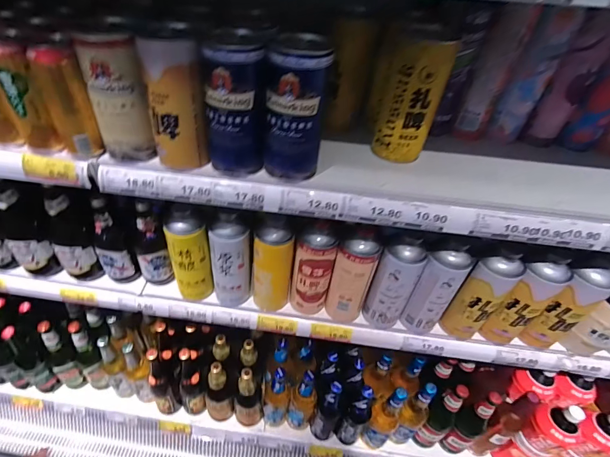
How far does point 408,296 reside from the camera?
0.713 meters

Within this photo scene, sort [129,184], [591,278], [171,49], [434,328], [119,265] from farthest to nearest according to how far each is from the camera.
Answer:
1. [434,328]
2. [119,265]
3. [591,278]
4. [129,184]
5. [171,49]

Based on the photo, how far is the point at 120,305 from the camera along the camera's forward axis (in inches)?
29.41

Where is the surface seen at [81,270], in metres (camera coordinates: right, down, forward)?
(-0.488, 0.092, 0.716)

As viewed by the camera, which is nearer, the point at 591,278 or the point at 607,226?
the point at 607,226

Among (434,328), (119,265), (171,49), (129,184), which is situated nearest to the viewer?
(171,49)

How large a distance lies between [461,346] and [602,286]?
0.865ft

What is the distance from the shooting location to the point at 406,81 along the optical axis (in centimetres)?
52.3

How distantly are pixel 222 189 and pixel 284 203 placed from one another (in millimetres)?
99

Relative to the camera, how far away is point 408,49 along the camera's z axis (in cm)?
50.1

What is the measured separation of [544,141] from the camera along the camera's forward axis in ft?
2.239

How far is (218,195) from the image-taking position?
53.2 centimetres

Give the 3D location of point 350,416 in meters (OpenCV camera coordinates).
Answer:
(0.110, 0.476, 0.894)

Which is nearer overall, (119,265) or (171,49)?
(171,49)

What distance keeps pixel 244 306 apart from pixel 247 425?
1.302 ft

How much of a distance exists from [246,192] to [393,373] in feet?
2.229

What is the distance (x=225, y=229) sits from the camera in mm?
634

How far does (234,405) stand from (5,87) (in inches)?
32.40

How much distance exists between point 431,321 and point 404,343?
78mm

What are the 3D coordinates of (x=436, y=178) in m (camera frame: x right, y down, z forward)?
(0.236, -0.092, 0.660)

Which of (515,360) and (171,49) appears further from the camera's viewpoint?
(515,360)

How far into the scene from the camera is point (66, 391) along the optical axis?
0.946 metres

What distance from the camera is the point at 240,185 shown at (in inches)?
20.75
